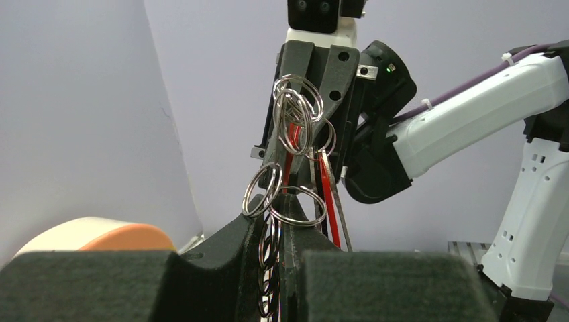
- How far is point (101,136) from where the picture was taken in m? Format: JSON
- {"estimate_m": 0.662}
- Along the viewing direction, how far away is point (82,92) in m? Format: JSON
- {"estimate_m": 0.622}
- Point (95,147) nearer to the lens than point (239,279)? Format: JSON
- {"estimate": false}
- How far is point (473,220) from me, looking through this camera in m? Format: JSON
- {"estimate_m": 0.674}
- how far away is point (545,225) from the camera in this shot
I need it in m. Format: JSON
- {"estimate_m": 0.338}
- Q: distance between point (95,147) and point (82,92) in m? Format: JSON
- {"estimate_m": 0.121}
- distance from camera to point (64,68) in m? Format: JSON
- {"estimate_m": 0.586}
